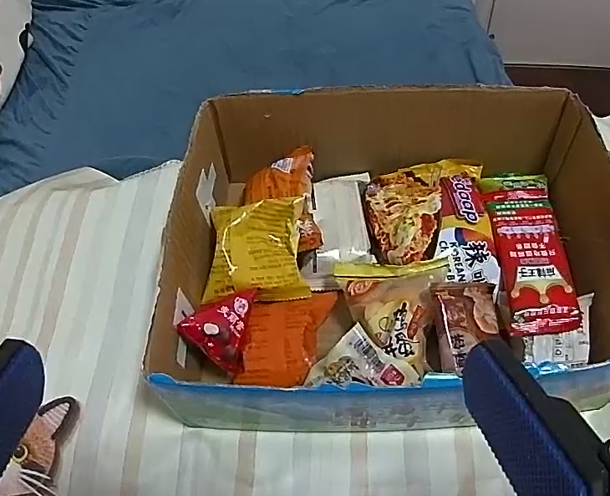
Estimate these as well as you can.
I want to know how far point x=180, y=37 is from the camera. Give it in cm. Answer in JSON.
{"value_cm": 115.5}
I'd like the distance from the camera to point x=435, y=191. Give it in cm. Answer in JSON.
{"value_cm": 43.2}
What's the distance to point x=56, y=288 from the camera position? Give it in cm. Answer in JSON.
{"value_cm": 42.5}
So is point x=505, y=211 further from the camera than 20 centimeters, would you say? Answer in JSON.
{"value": true}
